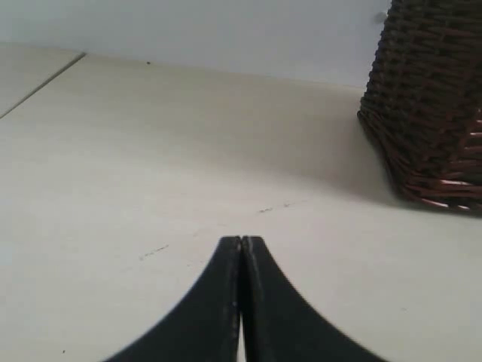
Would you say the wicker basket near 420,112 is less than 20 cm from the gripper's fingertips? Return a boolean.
False

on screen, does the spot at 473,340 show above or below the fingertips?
Below

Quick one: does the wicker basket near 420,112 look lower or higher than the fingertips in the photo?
Higher

